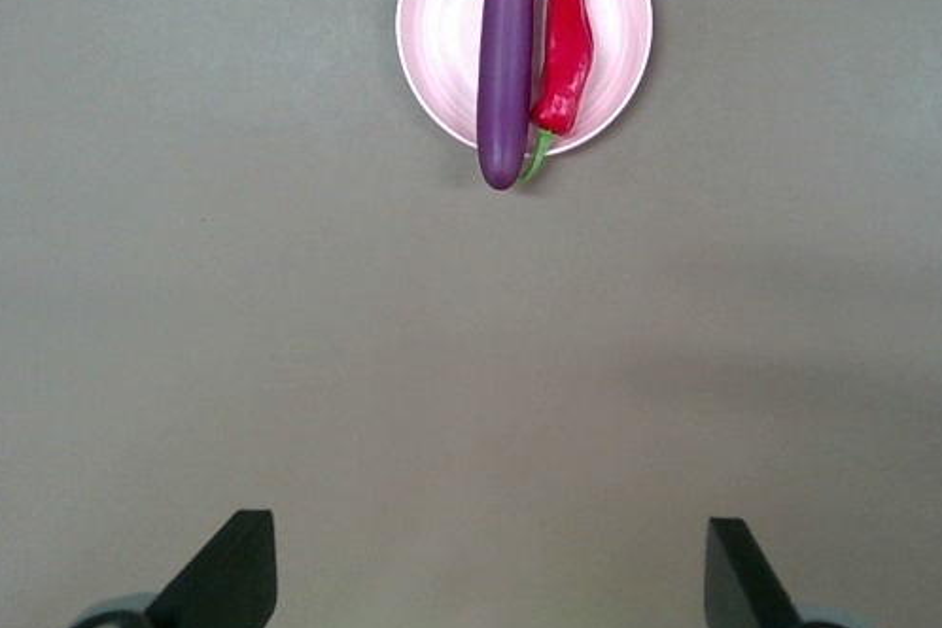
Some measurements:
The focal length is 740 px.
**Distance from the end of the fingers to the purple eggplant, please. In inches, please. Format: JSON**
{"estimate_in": 17.6}

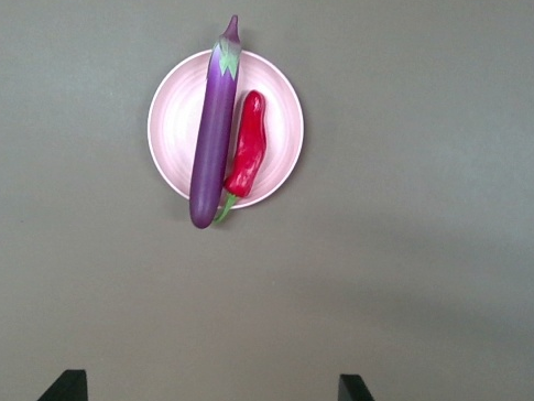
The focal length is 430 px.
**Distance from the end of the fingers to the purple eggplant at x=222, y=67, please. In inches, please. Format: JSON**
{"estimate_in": 16.4}

